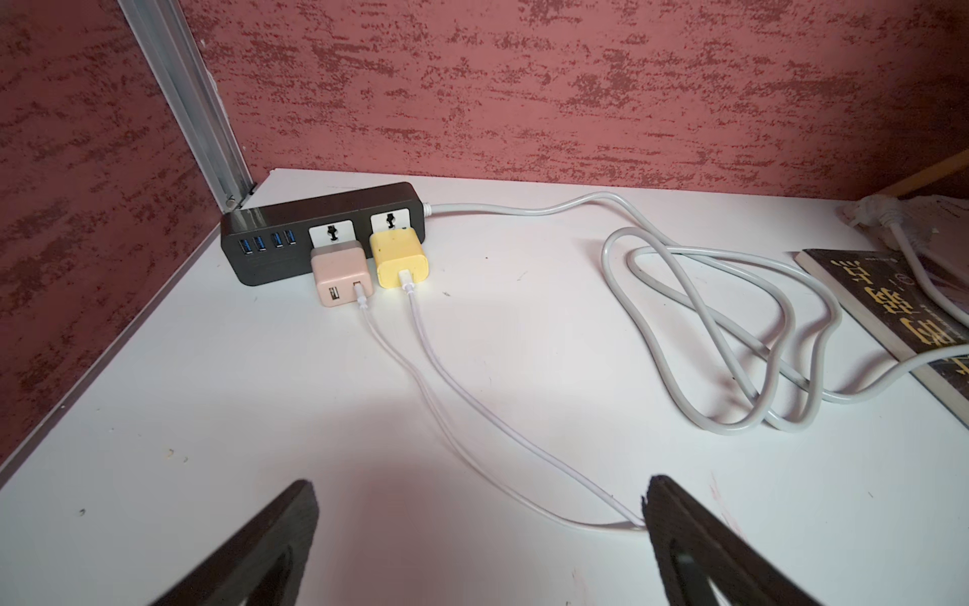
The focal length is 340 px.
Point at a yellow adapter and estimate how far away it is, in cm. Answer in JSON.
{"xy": [401, 260], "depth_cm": 28.3}
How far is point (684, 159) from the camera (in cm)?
42.2
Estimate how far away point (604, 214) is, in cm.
39.7
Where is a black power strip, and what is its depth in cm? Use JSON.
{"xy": [324, 231], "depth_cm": 28.2}
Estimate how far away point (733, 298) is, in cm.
31.3
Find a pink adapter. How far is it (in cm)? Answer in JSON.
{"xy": [340, 275], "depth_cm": 26.6}
